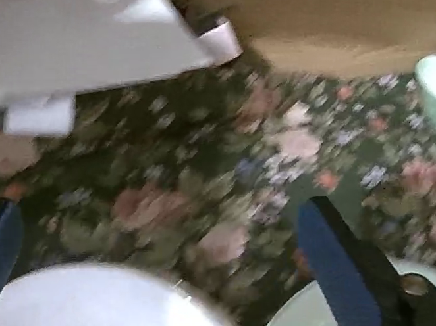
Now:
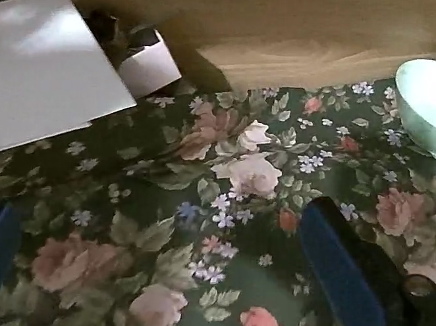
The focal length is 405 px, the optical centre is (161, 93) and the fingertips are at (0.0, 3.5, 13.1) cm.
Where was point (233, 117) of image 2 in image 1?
[279, 96]
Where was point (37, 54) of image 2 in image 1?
[132, 22]
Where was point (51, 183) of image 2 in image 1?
[129, 141]
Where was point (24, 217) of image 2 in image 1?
[99, 172]
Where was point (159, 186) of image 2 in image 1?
[218, 149]
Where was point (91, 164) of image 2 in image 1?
[167, 122]
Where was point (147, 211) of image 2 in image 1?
[210, 167]
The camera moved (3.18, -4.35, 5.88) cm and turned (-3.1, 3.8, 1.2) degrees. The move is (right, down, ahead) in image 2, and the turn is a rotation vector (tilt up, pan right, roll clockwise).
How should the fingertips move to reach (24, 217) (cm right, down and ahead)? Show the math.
Same point in image 1: (99, 172)
Lens distortion: too large to triangulate
Depth ≈ 28.4 cm
Right of the camera ≈ -10.4 cm
Down from the camera ≈ 9.4 cm
From the fingertips = (right, down, depth) − fingertips = (-10.4, 9.4, 28.4) − (0.0, 3.5, 13.1) = (-10.4, 5.9, 15.3) cm
Between the fingers? no
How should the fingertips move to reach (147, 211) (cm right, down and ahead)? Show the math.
Same point in image 1: (210, 167)
Lens distortion: small
Corrected for the turn = (210, 167) rotated by (3.1, -3.8, -1.2) degrees = (184, 143)
Parallax in y = 143 − 211 = -68 px
Pixels from centre = 143 − 93 = 50 px
Depth = (focal length × move down − pixels from centre × move ahead) ÷ parallax = (405 × (-4.35) − 50 × 5.88) ÷ (-68) = (-1761.75 − 294) ÷ (-68) = -2055.75 ÷ (-68) = 30.2 cm
Right of the camera ≈ -1.0 cm
Down from the camera ≈ 9.0 cm
From the fingertips = (right, down, depth) − fingertips = (-1.0, 9.0, 30.2) − (0.0, 3.5, 13.1) = (-1.0, 5.5, 17.1) cm
Between the fingers? no
